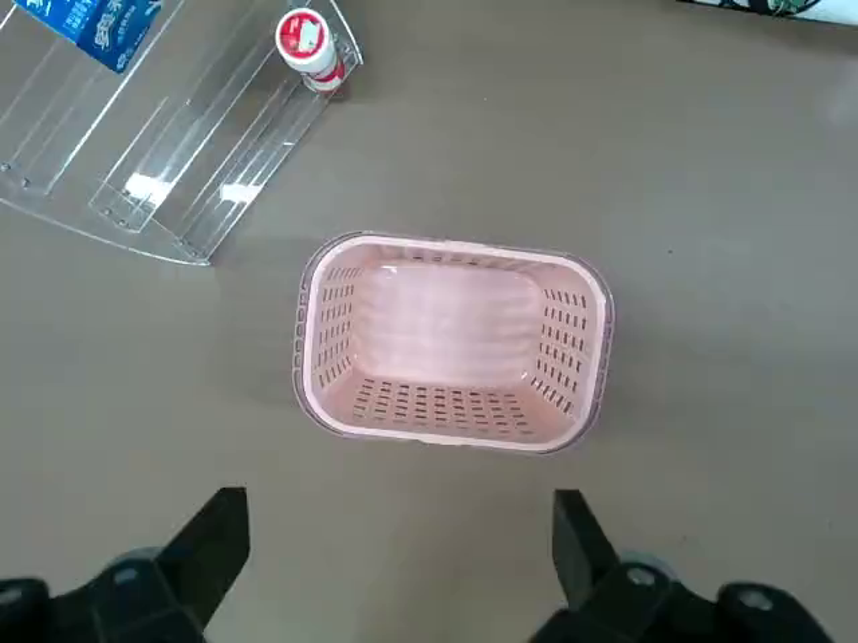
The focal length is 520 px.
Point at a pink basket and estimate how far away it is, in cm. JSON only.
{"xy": [439, 342], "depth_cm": 66.7}
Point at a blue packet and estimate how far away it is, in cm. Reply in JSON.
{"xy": [105, 27], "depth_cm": 39.0}
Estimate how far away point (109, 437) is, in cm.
67.8
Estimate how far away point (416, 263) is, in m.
0.648
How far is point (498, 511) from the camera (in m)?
0.704
